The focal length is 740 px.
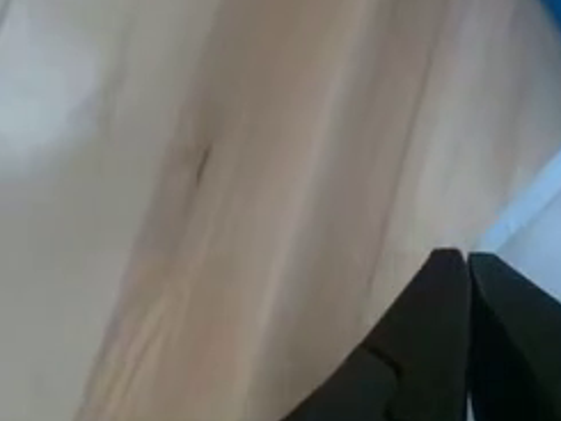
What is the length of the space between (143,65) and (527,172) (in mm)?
149

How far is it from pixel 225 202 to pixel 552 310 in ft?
0.379

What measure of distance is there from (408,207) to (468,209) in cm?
2.8

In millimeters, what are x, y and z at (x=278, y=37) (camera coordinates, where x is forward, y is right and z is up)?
(191, 0, 44)

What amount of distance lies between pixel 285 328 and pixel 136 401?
0.139ft

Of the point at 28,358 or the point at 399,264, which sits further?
the point at 399,264

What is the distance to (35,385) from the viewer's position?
167 millimetres

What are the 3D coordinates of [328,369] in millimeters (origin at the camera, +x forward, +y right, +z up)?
(213, 14, -44)

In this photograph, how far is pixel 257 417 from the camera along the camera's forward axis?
0.200 metres

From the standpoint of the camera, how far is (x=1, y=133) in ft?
0.515

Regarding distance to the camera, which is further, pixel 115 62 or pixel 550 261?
pixel 115 62

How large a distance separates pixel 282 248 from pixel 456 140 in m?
0.074

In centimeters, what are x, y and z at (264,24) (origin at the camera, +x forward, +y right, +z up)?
(18.8, -0.4, 4.7)

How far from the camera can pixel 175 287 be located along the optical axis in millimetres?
183

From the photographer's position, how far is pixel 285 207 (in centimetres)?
19.8

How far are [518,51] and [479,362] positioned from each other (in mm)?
188

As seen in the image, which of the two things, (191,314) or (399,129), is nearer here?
(191,314)

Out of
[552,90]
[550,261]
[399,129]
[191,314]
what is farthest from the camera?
[552,90]

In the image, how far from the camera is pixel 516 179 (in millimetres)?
255

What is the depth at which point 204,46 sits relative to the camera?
18.0 centimetres

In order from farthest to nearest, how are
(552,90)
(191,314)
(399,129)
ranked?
(552,90) → (399,129) → (191,314)

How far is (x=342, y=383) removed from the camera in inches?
2.68

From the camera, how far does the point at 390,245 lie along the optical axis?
222 millimetres
